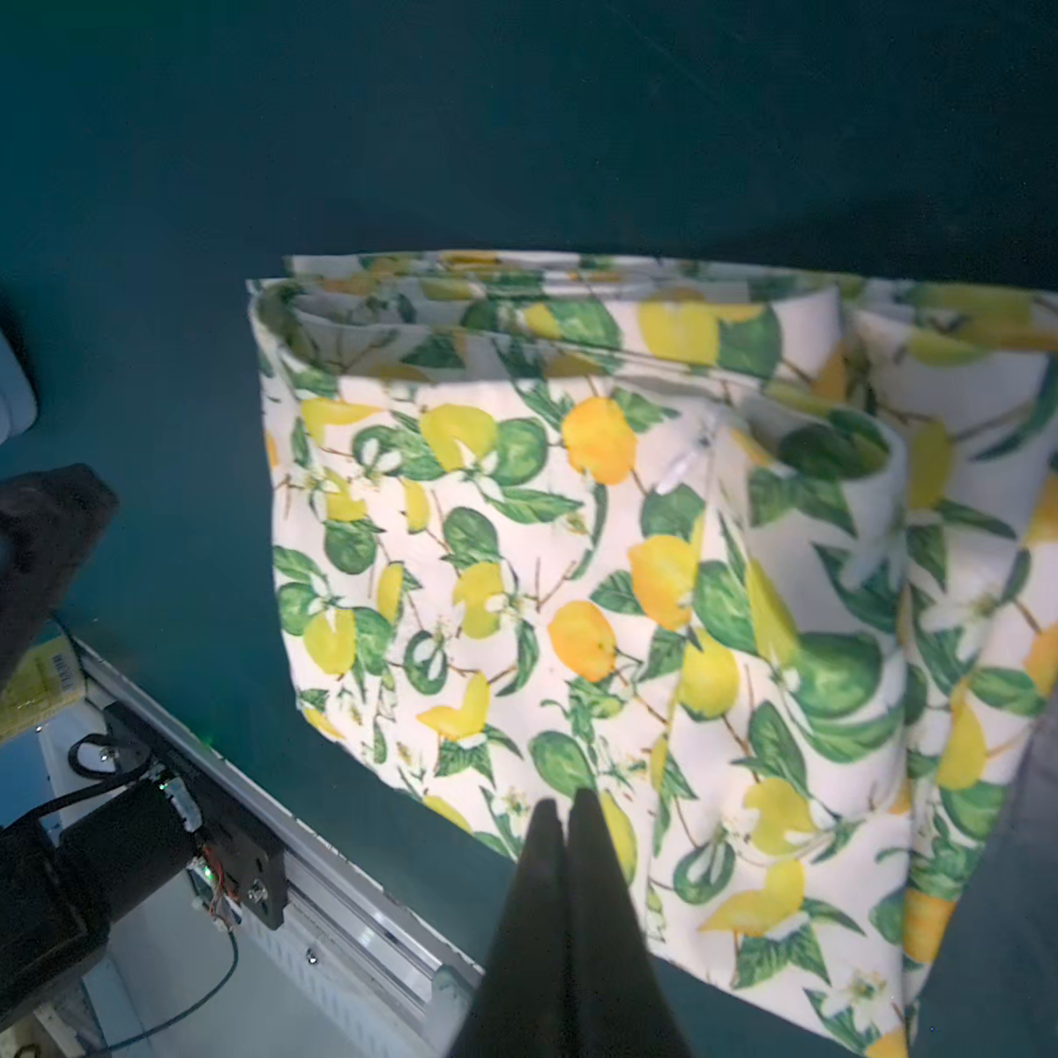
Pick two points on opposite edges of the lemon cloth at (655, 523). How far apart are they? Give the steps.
True size ≈ 21.4 cm
Edge pixels: (260, 357), (1051, 690)
Size in pixels = √((1051 − 260)² + (690 − 357)²) = 858 px
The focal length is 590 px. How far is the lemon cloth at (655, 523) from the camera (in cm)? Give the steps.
Distance from the camera = focal length × true size ÷ size in pixels = 590 × 21.4 ÷ 858 = 14.7 cm
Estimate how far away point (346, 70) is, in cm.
18.3
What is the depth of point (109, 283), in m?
0.289
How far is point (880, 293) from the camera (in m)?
0.122
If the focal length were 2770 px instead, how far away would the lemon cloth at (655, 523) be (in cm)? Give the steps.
Distance from the camera = focal length × true size ÷ size in pixels = 2770 × 21.4 ÷ 858 = 69.1 cm
